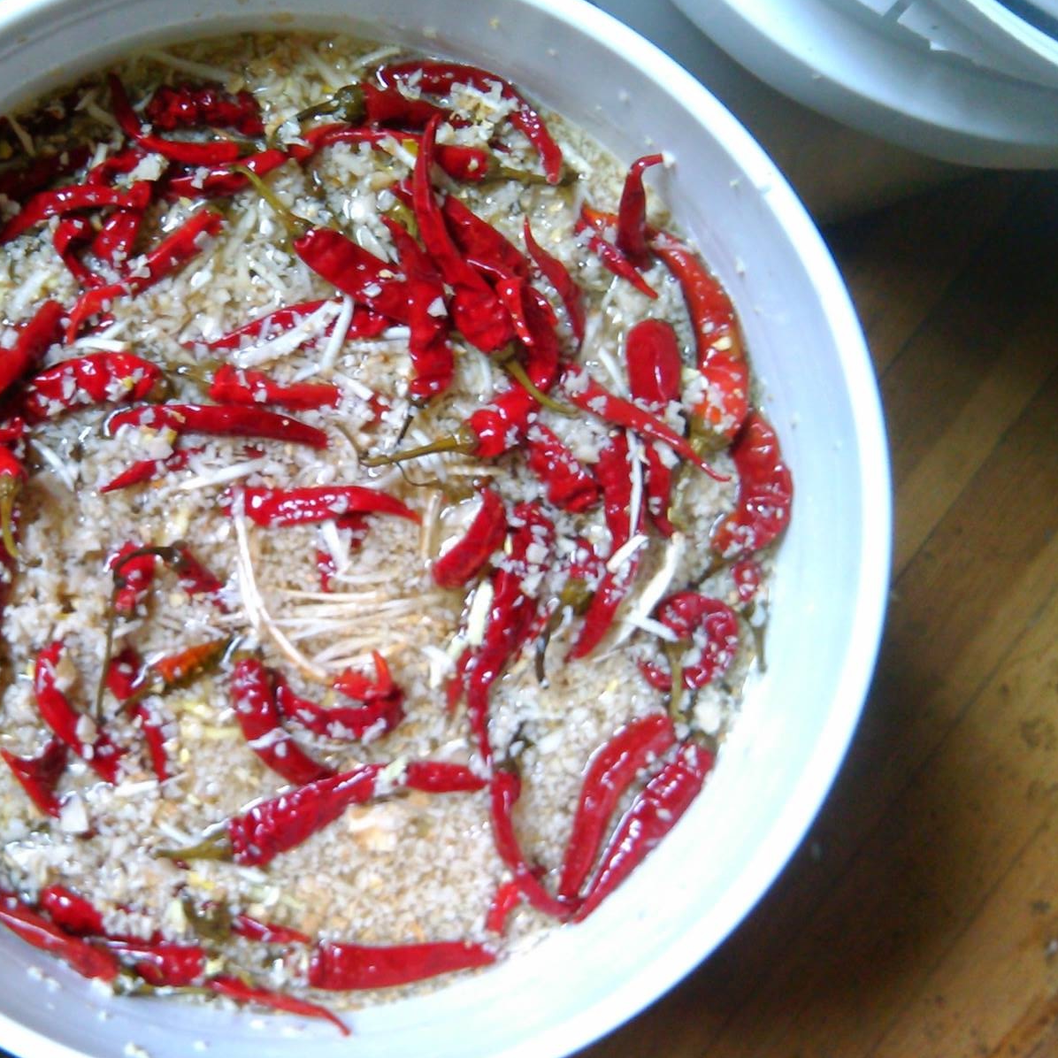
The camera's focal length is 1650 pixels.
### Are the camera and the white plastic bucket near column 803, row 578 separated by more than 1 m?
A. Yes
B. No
B

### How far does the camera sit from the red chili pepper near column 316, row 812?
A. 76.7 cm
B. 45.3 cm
B

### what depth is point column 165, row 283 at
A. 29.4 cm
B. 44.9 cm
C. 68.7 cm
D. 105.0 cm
B

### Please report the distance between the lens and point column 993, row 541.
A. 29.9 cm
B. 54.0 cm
B

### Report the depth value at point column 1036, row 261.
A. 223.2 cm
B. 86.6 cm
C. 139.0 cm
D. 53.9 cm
D

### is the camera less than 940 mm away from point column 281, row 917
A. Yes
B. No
A

